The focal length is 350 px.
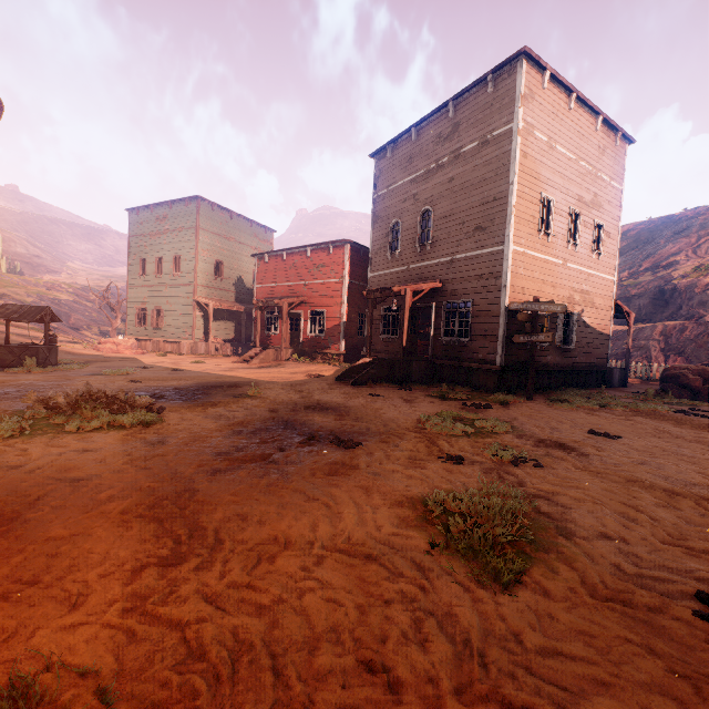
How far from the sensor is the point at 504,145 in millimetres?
11938

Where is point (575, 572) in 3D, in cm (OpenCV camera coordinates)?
(174, 171, 278)

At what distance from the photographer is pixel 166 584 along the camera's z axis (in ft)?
7.98

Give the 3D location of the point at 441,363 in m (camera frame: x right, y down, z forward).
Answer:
(3.47, 0.38, 14.13)

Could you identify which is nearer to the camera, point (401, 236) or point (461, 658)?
point (461, 658)

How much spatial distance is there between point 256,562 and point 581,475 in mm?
4546

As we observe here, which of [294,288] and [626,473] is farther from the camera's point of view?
[294,288]

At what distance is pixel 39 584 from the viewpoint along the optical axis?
7.70 ft

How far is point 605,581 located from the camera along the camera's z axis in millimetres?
2721

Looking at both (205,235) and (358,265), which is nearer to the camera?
(358,265)

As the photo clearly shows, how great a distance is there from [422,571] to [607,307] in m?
17.4

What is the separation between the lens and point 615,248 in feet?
52.1

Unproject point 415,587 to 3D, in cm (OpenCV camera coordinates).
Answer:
(44, 165, 251)

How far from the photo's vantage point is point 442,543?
293 centimetres

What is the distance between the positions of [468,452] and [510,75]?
12.9 meters

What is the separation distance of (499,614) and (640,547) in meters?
1.86

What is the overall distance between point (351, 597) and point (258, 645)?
0.66 m

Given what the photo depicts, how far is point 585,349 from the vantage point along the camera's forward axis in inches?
591

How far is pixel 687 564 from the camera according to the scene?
2.99 m

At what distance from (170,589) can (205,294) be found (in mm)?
26187

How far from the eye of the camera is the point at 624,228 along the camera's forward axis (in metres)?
53.0

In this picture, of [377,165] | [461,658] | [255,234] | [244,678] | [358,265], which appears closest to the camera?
[244,678]

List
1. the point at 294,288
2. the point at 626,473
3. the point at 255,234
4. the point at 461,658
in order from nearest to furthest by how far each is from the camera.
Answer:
the point at 461,658
the point at 626,473
the point at 294,288
the point at 255,234
